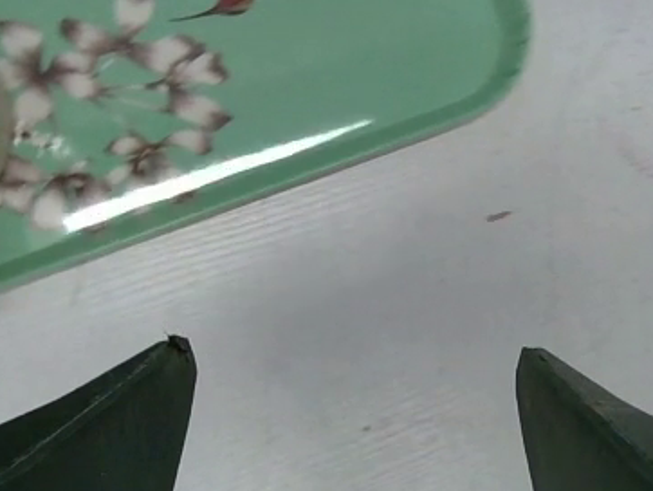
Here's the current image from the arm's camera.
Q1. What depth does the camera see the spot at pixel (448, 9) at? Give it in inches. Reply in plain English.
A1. The depth is 13.6 inches.

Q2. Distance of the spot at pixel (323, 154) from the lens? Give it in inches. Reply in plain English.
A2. It's about 13.5 inches away.

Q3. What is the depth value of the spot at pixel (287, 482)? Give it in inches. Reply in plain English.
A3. Somewhere near 13.6 inches.

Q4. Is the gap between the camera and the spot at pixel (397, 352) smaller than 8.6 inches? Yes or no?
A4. No.

